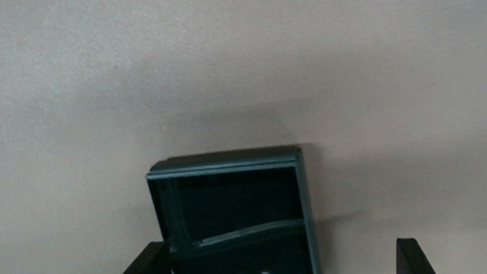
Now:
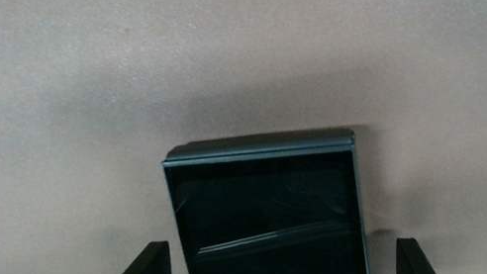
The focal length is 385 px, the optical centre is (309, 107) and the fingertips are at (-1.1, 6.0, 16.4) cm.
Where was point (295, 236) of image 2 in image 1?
[255, 236]
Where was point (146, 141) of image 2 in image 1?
[133, 156]
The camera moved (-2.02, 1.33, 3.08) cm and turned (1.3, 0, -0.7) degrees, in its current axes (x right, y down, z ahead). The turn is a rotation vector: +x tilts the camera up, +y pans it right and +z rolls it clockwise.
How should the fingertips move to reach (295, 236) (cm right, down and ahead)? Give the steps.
Match in image 1: (255, 236)
Lens distortion: small
Corrected for the turn = (255, 236) rotated by (-1.3, 0, 0.7) degrees = (253, 245)
Parallax in x = 253 - 295 = -42 px
Pixels from centre = 253 - 309 = -56 px
Depth = (focal length * move right - pixels from centre * move ahead) / parallax = (385 * (-2.02) - (-56) * 3.08) / (-42) = (-777.7 - (-172.48)) / (-42) = -605.22 / (-42) = 14.4 cm
Right of the camera = (x - centre x) * depth / focal length = (295 - 309) * 14.4 / 385 = -0.5 cm
Down from the camera = (y - centre y) * depth / focal length = (236 - 107) * 14.4 / 385 = 4.8 cm
From the fingertips = (right, down, depth) - fingertips = (-0.5, 4.8, 14.4) - (-1.1, 6.0, 16.4) = (0.6, -1.2, -2.0) cm
Between the fingers? maybe
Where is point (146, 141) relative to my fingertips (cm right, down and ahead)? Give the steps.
Match in image 1: (133, 156)
Lens distortion: small
Corrected for the turn = (133, 156) rotated by (-1.3, 0, 0.7) degrees = (132, 163)
Parallax in y = 163 - 141 = 22 px
Pixels from centre = 163 - 107 = 56 px
Depth = (focal length * move down - pixels from centre * move ahead) / parallax = (385 * 1.33 - 56 * 3.08) / 22 = (512.05 - 172.48) / 22 = 339.57 / 22 = 15.4 cm
Right of the camera = (x - centre x) * depth / focal length = (146 - 309) * 15.4 / 385 = -6.5 cm
Down from the camera = (y - centre y) * depth / focal length = (141 - 107) * 15.4 / 385 = 1.4 cm
From the fingertips = (right, down, depth) - fingertips = (-6.5, 1.4, 15.4) - (-1.1, 6.0, 16.4) = (-5.4, -4.6, -1.0) cm
Between the fingers? no
